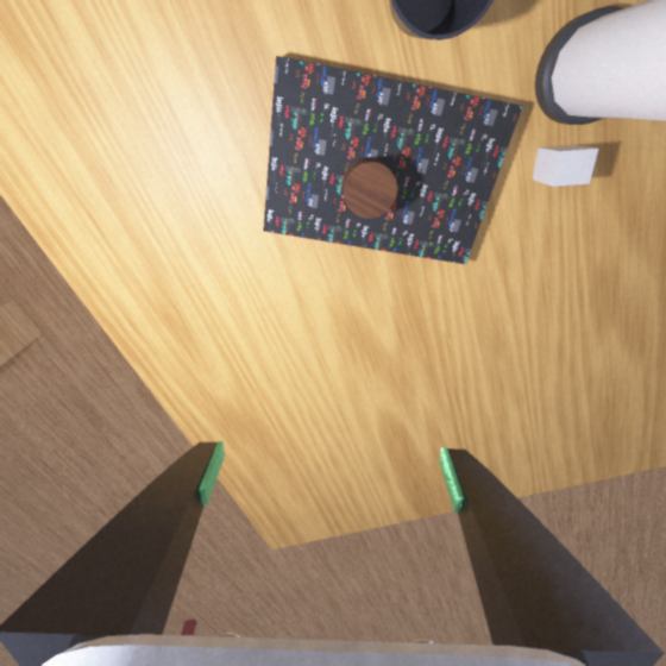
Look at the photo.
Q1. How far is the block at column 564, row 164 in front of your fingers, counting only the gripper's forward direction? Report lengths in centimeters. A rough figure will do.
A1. It's 30 cm.

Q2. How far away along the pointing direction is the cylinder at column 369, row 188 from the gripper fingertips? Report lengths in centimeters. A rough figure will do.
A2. 28 cm ahead.

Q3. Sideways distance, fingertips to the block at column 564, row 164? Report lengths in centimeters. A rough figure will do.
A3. 22 cm right.

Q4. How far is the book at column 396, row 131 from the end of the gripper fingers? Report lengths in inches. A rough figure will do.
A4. That's about 13 in.

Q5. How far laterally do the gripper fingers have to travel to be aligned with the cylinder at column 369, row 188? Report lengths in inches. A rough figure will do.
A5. Roughly 1 in right for the cylinder at column 369, row 188.

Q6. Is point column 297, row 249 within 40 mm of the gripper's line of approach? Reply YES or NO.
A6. NO

